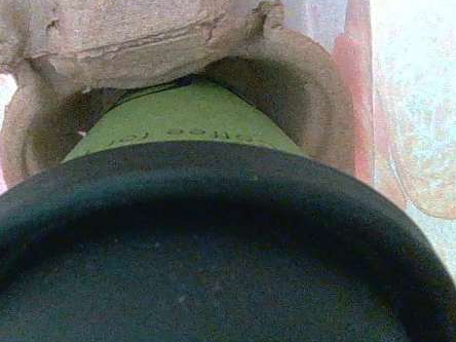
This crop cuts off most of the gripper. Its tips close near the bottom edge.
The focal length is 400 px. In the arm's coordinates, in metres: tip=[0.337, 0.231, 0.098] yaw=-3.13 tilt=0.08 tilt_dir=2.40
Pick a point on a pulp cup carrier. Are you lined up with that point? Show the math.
Pulp cup carrier: at (158, 2)
Going straight down, the gripper lands at: (176, 164)
Offset right in the image ≈ -0.004 m
Offset up in the image ≈ 0.064 m
Image right, in the arm's axes = (cos(yaw), sin(yaw)) = (cos(-3.13), sin(-3.13)) = (-1.000, -0.012)
Image up, in the arm's axes = (-sin(yaw), cos(yaw)) = (0.012, -1.000)
Move = offset right × image right + offset up × image up = -0.004 × (-1.000, -0.012) + 0.064 × (0.012, -1.000) = (0.005, -0.064) m
Goal = tip + move = (0.337, 0.231) + (0.005, -0.064) = (0.342, 0.167) m
Distance to move = √(0.005² + (-0.064)²) = 0.064 m
Lined up (within 0.02 m)? 0.064 ≥ 0.02, so no
